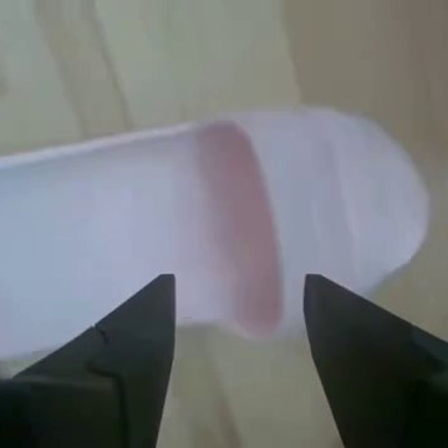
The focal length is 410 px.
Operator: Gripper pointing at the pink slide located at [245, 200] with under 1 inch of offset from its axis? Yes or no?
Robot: yes
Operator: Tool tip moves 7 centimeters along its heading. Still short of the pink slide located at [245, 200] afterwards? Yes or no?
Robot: yes
